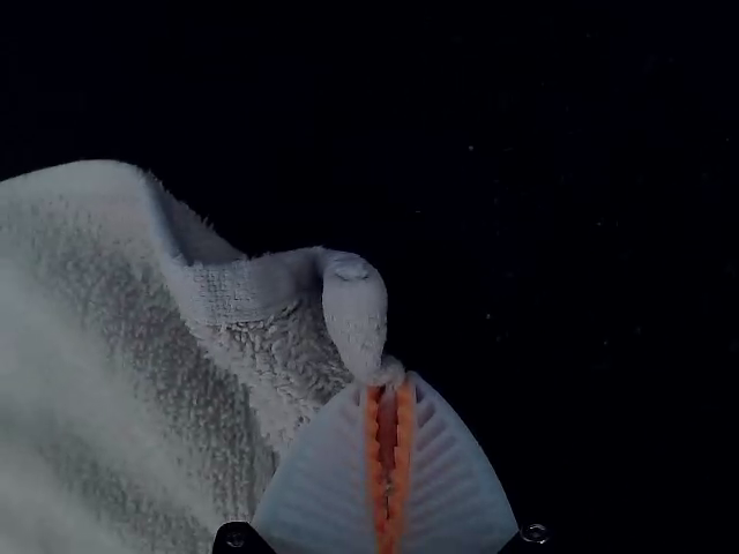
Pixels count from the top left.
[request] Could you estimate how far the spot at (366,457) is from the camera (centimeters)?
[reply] Depth: 11.3 cm.
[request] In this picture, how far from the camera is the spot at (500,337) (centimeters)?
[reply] Approximately 11.7 cm.
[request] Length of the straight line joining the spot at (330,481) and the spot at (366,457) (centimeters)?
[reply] Somewhere around 0.8 cm.
